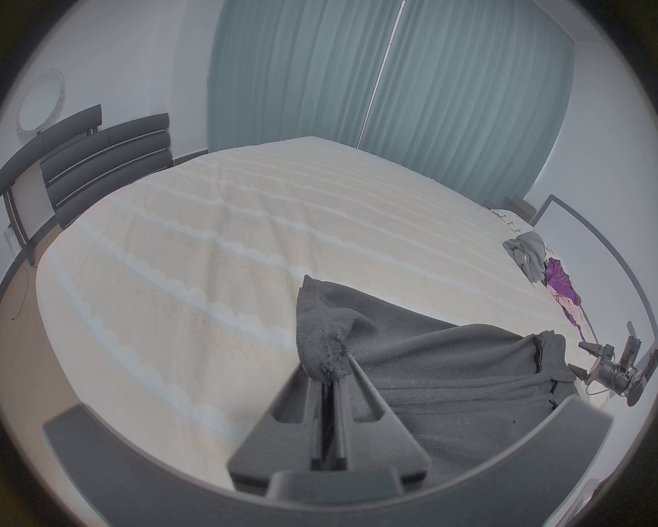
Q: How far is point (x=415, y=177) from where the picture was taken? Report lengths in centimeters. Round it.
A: 84 centimeters
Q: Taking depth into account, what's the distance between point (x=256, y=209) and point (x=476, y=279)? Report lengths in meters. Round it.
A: 0.40 meters
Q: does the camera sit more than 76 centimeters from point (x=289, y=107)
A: yep
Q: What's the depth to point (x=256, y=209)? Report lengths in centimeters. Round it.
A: 25 centimeters
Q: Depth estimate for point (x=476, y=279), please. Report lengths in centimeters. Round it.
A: 28 centimeters
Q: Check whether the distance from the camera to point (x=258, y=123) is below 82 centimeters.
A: nope
